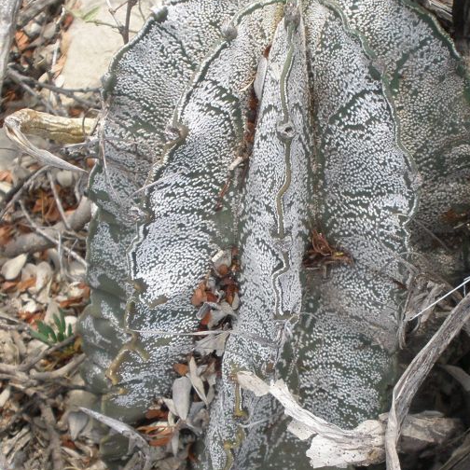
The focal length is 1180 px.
Relative to the camera, the curled dry leaf at pixel x=343, y=439 sits at a depth of 44 cm.
